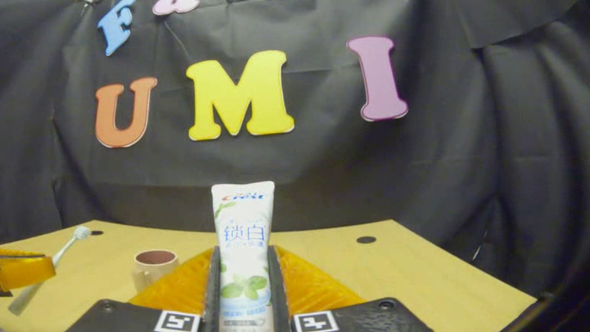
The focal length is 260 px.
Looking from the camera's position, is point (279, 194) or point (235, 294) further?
point (279, 194)

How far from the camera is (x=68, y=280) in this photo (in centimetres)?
31.1

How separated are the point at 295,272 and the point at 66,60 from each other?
161.5 cm

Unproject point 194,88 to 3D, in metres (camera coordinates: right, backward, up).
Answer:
(-0.352, -0.800, 0.307)

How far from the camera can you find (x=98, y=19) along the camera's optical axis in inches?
34.37

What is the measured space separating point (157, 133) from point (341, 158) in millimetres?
637

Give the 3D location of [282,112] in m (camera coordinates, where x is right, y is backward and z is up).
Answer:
(-0.036, -0.759, 0.184)

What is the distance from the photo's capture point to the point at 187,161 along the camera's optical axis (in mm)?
786

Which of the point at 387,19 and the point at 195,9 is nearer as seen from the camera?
the point at 387,19

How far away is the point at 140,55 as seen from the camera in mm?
833

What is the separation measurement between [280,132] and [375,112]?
294 mm

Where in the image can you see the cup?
(154, 265)

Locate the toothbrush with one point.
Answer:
(23,301)

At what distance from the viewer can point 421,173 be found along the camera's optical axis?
2.357 ft

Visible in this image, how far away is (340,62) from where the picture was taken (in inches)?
28.32

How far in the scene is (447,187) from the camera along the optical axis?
27.81 inches

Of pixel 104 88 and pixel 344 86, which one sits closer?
pixel 344 86

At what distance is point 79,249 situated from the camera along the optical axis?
482mm

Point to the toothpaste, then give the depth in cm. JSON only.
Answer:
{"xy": [243, 254], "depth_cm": 12.1}

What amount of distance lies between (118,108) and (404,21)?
3.844 feet
